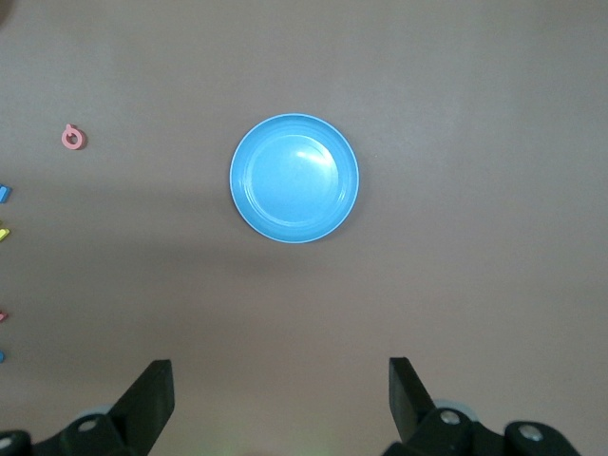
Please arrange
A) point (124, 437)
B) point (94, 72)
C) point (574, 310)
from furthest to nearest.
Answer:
point (574, 310) > point (94, 72) > point (124, 437)

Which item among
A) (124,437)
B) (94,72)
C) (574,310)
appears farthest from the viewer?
(574,310)

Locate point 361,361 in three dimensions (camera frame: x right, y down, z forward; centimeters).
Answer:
(9.6, 22.9, 63.8)

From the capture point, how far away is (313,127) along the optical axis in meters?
0.559

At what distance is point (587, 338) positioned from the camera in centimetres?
61.9

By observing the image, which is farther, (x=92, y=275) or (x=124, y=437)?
(x=92, y=275)

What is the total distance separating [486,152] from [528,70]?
0.131 m

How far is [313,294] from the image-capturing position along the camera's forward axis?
0.619m

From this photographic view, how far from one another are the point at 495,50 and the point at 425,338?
468 millimetres

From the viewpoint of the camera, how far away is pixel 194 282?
621 millimetres

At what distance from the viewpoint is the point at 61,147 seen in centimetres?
58.6

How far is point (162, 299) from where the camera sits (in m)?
0.627

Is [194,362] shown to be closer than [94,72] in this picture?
No

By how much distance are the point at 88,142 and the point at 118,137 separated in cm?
5.0

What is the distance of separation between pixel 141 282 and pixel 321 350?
0.330 m

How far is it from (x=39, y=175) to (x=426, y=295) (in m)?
0.667

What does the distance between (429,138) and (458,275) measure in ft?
0.754

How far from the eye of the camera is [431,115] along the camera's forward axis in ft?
1.846

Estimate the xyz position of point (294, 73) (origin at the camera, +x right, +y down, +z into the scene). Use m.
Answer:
(-0.018, -0.237, 0.557)

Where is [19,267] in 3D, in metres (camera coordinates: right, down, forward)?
(-0.491, 0.065, 0.623)

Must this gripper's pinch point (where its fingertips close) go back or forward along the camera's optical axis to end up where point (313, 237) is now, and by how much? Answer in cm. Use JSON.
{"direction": "forward", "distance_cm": 41.4}

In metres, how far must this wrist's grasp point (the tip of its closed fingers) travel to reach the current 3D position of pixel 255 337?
0.495

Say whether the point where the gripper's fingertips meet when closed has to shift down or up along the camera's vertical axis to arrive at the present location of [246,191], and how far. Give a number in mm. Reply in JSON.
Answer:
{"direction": "up", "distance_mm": 120}

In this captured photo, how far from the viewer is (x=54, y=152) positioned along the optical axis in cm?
58.7

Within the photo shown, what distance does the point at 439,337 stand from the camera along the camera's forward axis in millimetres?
626

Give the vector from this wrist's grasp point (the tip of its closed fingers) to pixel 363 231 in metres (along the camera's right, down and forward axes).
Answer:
(0.104, -0.057, 0.434)

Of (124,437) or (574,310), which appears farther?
(574,310)
